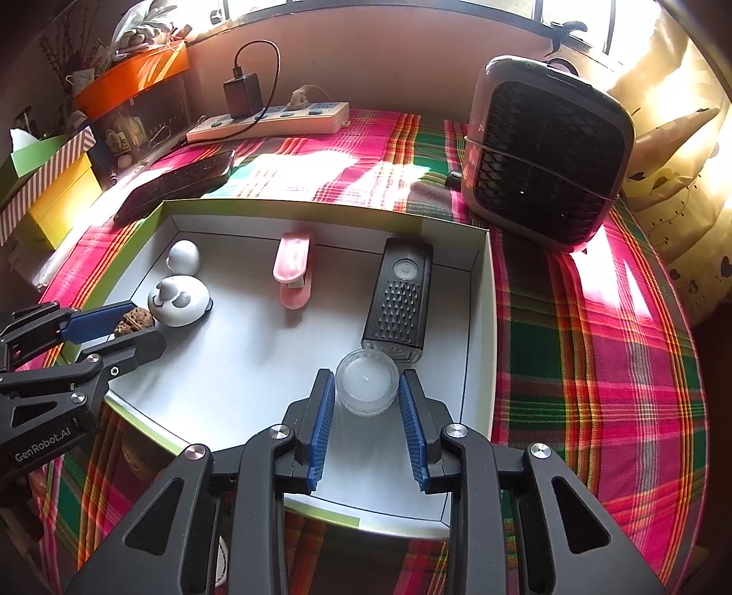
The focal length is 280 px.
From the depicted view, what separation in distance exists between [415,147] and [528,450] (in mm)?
314

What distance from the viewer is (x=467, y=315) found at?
0.495 ft

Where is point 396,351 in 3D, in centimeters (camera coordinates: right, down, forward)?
(1.5, 2.0, 12.4)

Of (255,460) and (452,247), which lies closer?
(255,460)

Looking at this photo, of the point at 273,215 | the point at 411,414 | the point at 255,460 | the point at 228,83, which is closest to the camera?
the point at 255,460

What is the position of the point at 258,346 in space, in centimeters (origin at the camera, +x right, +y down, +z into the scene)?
(-5.7, 2.1, 14.4)

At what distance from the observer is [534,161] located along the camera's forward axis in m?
0.138

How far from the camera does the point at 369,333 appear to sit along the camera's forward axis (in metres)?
0.124

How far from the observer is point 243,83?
0.888ft

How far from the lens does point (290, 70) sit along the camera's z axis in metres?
0.364

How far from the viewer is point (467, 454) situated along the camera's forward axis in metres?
0.067

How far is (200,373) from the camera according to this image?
13.4cm

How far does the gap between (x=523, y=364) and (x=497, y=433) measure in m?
0.043

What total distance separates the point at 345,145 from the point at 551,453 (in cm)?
32.6

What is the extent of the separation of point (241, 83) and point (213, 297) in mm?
330

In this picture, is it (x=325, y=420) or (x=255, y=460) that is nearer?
(x=255, y=460)

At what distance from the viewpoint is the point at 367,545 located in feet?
0.295

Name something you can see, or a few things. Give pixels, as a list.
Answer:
- small clear round lid (367,381)
